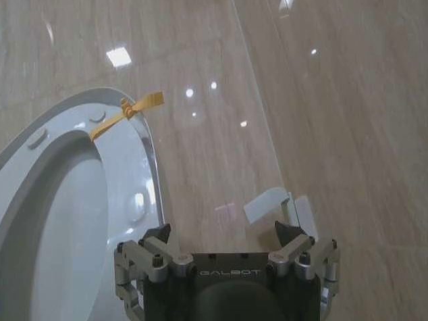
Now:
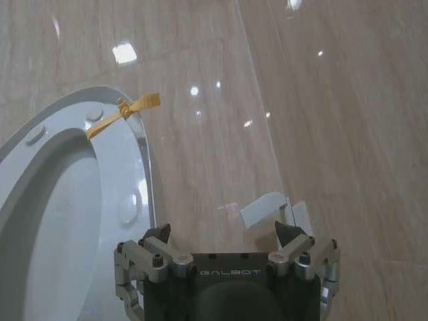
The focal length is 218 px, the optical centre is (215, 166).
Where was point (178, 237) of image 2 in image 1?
[181, 236]
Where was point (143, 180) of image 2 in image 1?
[150, 178]
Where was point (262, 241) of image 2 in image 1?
[266, 236]
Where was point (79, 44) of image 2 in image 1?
[75, 47]
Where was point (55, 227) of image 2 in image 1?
[58, 230]
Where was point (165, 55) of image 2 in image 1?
[163, 56]
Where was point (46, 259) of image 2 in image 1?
[50, 263]
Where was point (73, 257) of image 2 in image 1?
[78, 260]
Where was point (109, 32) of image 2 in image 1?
[105, 34]
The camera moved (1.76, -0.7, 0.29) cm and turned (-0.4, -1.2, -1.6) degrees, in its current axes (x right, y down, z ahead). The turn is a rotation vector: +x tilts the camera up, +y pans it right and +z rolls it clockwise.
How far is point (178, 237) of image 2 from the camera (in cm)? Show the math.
Same point in image 1: (181, 236)
Lens distortion: small, but non-square pixels can throw off triangulation
Estimated depth ≈ 58.2 cm
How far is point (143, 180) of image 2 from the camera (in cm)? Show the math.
Same point in image 1: (150, 178)
Lens distortion: small
Without the rotation = (150, 178) rotated by (0.4, 1.2, 1.6) degrees = (155, 175)
Parallax in x = 155 − 143 = 12 px
Pixels from centre = 155 − 215 = -60 px
Depth = (focal length × move right − pixels from centre × move ahead) / parallax = (218 × 1.76 − (-60) × 0.29) / 12 = (383.68 − (-17.4)) / 12 = 401.08 / 12 = 33.4 cm
